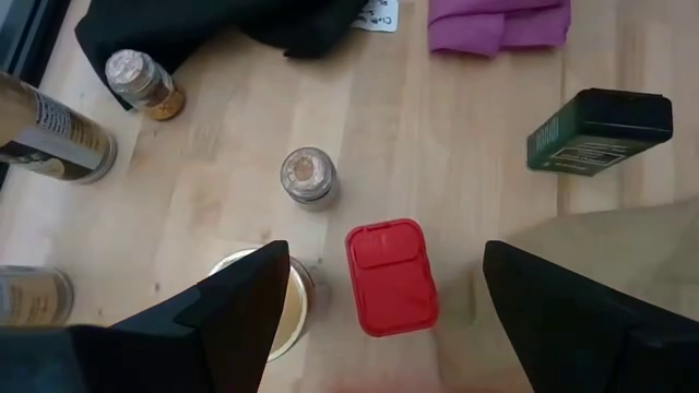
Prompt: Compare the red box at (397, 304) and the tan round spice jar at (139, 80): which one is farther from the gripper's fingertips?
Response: the tan round spice jar

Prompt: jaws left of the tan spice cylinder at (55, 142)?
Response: no

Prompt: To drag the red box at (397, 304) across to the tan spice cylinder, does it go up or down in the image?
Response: up

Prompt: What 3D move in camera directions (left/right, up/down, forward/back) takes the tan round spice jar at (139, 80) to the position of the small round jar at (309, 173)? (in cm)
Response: 13.7 cm to the right / 7.5 cm down / 2.4 cm back

